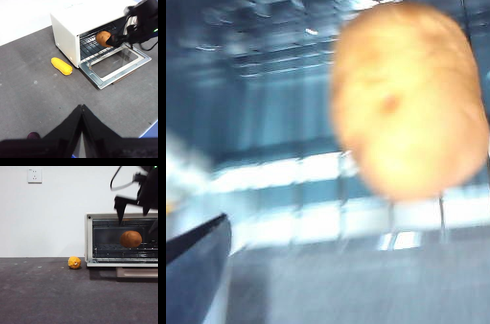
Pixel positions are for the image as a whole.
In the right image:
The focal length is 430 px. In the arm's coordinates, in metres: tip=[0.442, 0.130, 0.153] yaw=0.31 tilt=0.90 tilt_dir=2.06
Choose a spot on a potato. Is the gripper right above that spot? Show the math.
Potato: pixel (409, 101)
Going straight down, the gripper lands at: (436, 299)
Gap right in the picture ≈ 0.008 m (measured in the arm's xy plane; from this camera angle, the point appears left of the landing spot)
Gap up in the picture ≈ 0.050 m
Picture right, in the arm's axes = (cos(yaw), sin(yaw)) = (cos(0.31), sin(0.31)) = (0.952, 0.305)
Picture up, in the arm's axes = (-sin(yaw), cos(yaw)) = (-0.305, 0.952)
Move = gap right * picture right + gap up * picture up = 0.008 * (0.952, 0.305) + 0.050 * (-0.305, 0.952) = (-0.008, 0.050) m
Goal = tip + move = (0.442, 0.130) + (-0.008, 0.050) = (0.434, 0.180) m
Length of the move = sqrt((-0.008)^2 + 0.050^2) = 0.051 m
Lined up (within 0.02 m)? 0.051 >= 0.02, so no
